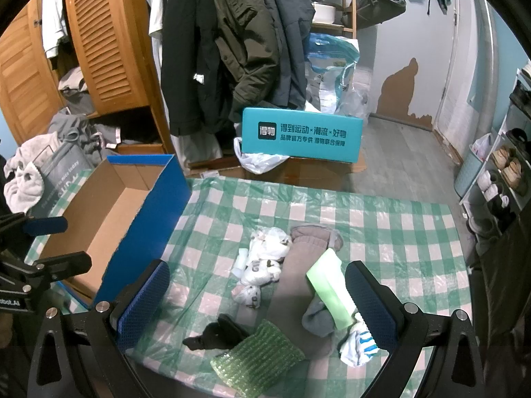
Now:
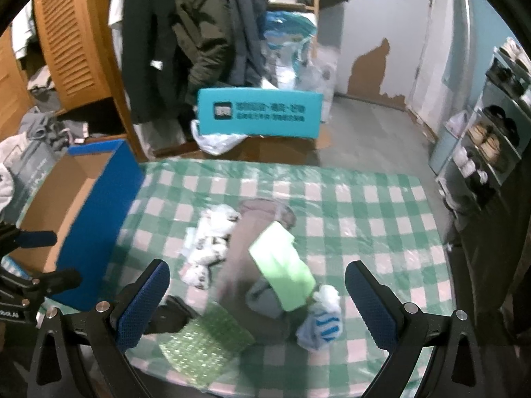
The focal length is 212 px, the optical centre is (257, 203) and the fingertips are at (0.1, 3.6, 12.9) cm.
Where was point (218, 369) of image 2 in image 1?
[267, 383]
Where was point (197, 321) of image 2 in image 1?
[249, 338]
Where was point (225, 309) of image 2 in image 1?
[277, 328]
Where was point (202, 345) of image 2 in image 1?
[254, 361]
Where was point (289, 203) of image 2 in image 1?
[335, 229]
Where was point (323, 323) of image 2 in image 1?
[366, 341]
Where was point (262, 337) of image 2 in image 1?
[310, 354]
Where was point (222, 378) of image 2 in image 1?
[270, 392]
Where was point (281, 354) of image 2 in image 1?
[324, 369]
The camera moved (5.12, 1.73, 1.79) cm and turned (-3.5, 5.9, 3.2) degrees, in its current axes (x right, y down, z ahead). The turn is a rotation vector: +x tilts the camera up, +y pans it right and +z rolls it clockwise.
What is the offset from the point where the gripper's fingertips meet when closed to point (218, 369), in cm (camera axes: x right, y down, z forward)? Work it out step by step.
Same point in image 1: (267, 383)
Lens distortion: too large to triangulate
Depth ≈ 19.5 cm
Right of the camera ≈ -4.7 cm
Down from the camera ≈ 20.2 cm
Offset = (right, down, depth) - fingertips = (-4.7, 20.2, 19.5) - (0.1, 3.6, 12.9) = (-4.8, 16.6, 6.6) cm
Between the fingers? no
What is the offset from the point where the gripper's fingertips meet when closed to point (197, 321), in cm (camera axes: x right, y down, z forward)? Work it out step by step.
Same point in image 1: (249, 338)
Lens distortion: too large to triangulate
Depth ≈ 23.2 cm
Right of the camera ≈ -7.7 cm
Down from the camera ≈ 15.0 cm
Offset = (right, down, depth) - fingertips = (-7.7, 15.0, 23.2) - (0.1, 3.6, 12.9) = (-7.8, 11.4, 10.3) cm
Between the fingers? no
